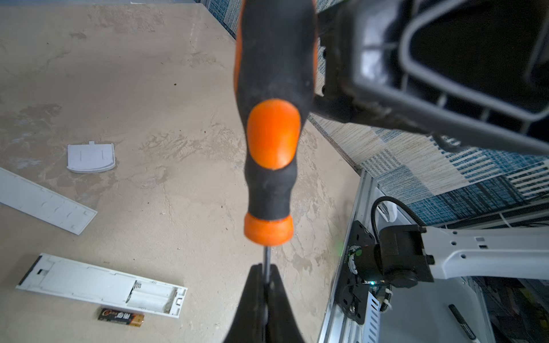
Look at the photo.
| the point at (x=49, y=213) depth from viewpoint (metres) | 0.223 |
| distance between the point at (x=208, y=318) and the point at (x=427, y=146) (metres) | 0.620 |
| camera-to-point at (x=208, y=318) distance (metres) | 0.255 |
